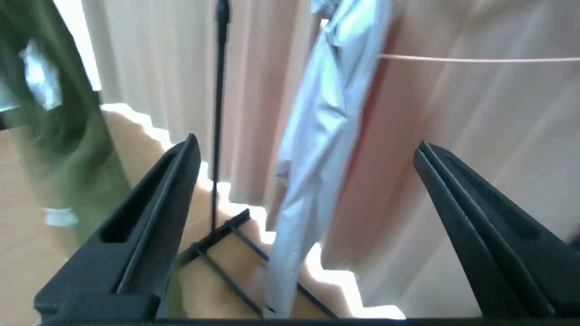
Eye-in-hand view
Between point x=353, y=48 and point x=324, y=307, the object deeper in the scene is point x=324, y=307.
Looking through the camera, point x=259, y=237 is about 42.3 inches away.
The depth of point x=364, y=306 is 37.0 inches.
From where the picture was taken, point x=25, y=302 is about 33.0 inches away.
By my estimate, point x=191, y=249 is 39.6 inches from the camera.
Point x=298, y=311 and point x=259, y=237 sit about 11.3 inches from each other.
From the lens, point x=298, y=311 is about 35.9 inches away.
